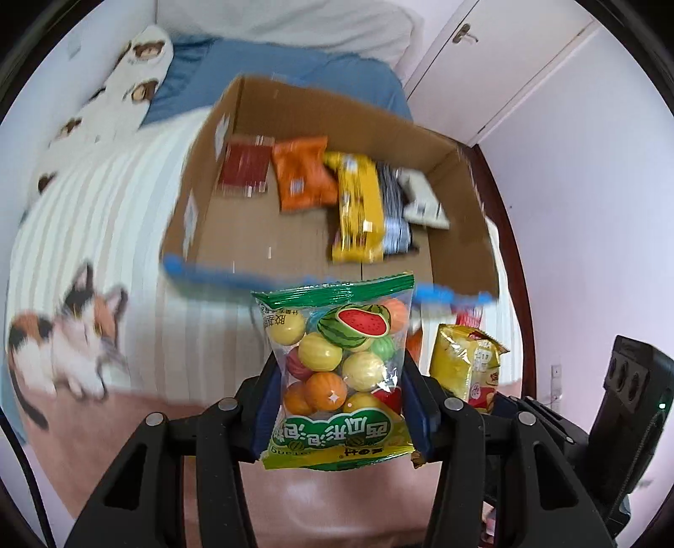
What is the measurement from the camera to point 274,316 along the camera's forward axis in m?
0.100

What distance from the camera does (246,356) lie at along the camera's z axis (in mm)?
260

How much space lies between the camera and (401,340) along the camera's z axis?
10.0 cm

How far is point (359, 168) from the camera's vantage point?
32.1cm

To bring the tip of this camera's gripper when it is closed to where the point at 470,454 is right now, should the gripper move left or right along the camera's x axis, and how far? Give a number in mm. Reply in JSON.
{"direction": "right", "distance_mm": 36}

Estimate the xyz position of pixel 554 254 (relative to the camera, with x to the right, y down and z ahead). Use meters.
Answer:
(1.514, -0.216, 1.333)

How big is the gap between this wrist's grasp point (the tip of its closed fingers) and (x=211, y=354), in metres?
0.181

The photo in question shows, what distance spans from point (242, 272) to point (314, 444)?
0.716 ft

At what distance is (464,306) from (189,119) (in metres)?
0.496

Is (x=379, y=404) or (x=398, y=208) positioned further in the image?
(x=398, y=208)

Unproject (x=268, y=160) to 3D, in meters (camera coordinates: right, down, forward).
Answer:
(-0.089, -0.160, 0.299)

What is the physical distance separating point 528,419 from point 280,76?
131.0 centimetres

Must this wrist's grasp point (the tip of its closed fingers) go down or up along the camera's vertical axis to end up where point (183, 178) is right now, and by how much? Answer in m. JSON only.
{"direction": "up", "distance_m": 0.121}

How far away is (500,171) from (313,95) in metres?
2.163

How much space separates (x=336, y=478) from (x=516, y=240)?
2068mm

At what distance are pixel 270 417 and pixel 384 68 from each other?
1691 mm

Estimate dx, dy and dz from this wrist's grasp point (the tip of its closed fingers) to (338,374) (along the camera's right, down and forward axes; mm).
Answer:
(0, -1, -36)

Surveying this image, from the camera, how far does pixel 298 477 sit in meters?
0.259

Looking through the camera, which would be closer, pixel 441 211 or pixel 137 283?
pixel 137 283

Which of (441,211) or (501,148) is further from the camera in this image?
(501,148)

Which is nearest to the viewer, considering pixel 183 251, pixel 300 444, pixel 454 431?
pixel 454 431

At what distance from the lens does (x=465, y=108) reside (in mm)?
1509

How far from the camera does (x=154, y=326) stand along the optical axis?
22.6 centimetres

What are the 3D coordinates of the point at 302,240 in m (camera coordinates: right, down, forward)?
(-0.043, -0.054, 0.307)

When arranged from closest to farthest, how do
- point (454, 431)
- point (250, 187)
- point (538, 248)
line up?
point (454, 431)
point (250, 187)
point (538, 248)

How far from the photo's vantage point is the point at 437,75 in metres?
1.249

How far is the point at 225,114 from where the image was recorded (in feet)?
0.757
